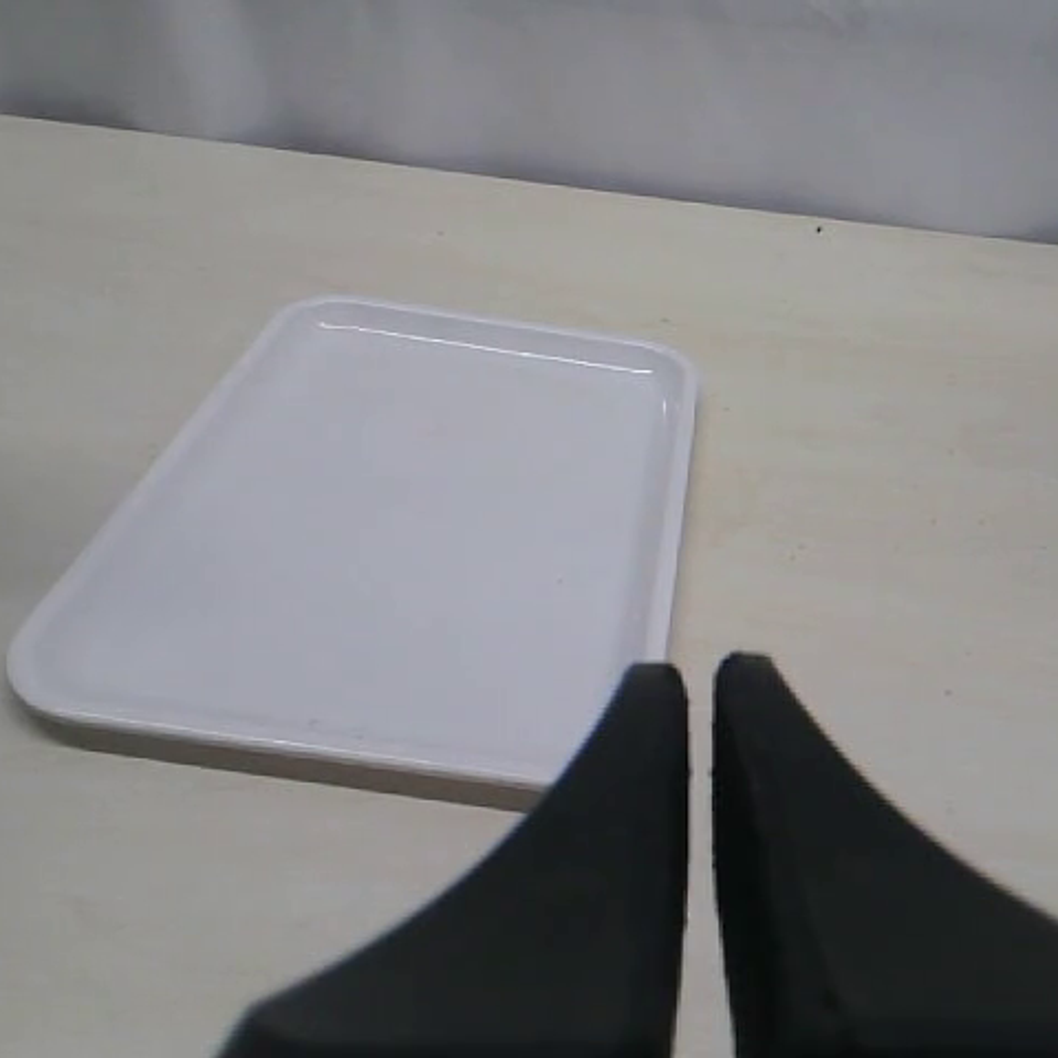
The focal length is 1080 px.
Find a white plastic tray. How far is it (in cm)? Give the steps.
Location: (397, 556)
Endpoints: (129, 499), (673, 577)
Span in pixels = √((673 − 129)² + (577 − 499)²) = 550 px
Actual span ≈ 19.8 cm
Distance from the camera = focal length × actual span ÷ span in pixels = 1080 × 19.8 ÷ 550 = 38.9 cm
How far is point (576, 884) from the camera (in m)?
0.071
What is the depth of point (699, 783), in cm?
12.2
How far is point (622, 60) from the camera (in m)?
0.648
